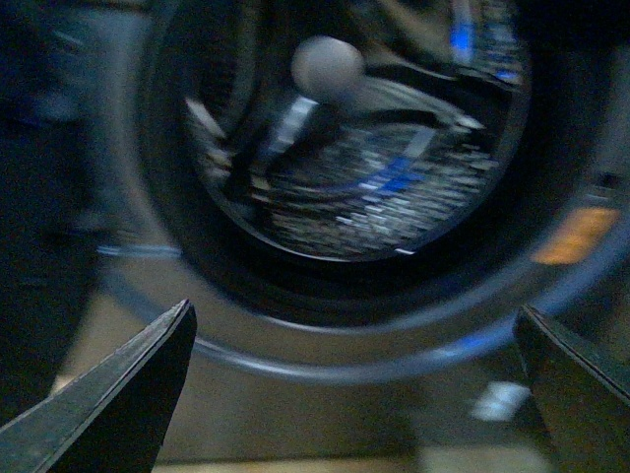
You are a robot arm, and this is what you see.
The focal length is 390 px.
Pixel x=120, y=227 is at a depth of 333 mm.
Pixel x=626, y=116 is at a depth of 316 mm.
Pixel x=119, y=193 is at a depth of 315 mm.
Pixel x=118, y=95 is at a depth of 272 mm.
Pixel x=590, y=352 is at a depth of 79 mm.
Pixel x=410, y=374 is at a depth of 471 mm.
